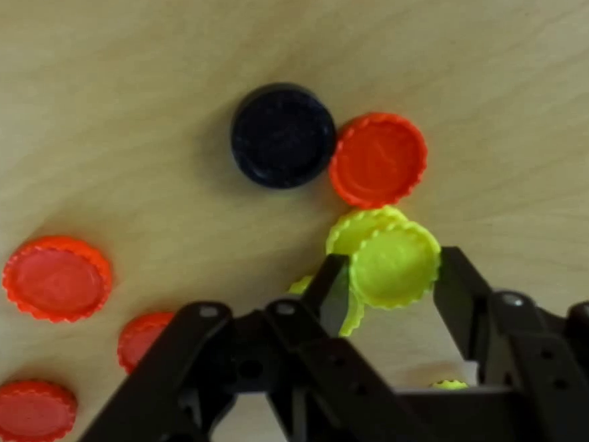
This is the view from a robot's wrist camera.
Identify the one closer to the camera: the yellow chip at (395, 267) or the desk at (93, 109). The desk
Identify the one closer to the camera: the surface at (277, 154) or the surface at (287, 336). The surface at (287, 336)
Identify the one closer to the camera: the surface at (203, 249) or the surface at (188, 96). The surface at (188, 96)
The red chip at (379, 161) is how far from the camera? 15.9 centimeters
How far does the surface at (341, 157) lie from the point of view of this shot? 15.5 centimeters
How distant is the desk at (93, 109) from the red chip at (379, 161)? 8.8 centimeters
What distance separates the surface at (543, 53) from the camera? 15.2 centimeters
